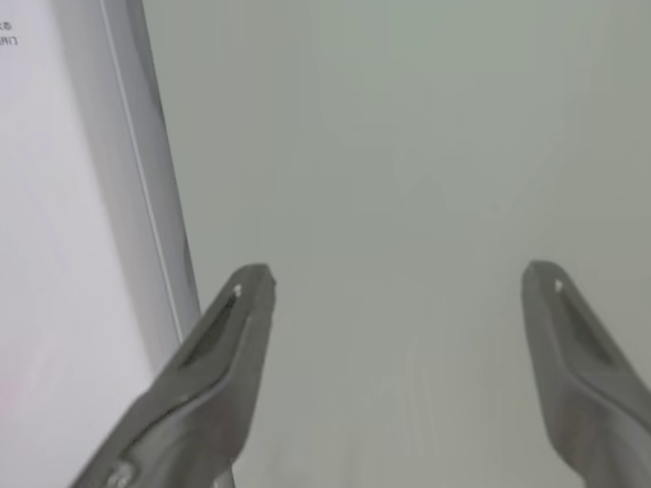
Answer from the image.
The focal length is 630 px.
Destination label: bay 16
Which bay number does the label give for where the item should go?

The label says it should go to bay 16.

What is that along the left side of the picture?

It is a smooth white panel with a grey edge and a little dark printing near the top.

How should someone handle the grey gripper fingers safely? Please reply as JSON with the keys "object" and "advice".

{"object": "grey gripper fingers", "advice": "Keep your hands out from between them while they can move, and don't force them apart."}

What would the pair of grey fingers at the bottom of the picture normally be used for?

They are normally used for gripping and holding objects.

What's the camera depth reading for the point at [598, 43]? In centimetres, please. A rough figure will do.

The point at [598, 43] appears at a camera distance of 30 cm.

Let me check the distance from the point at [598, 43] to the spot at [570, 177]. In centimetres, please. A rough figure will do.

The spot at [570, 177] lies at a distance from the point at [598, 43] of about 8 cm.

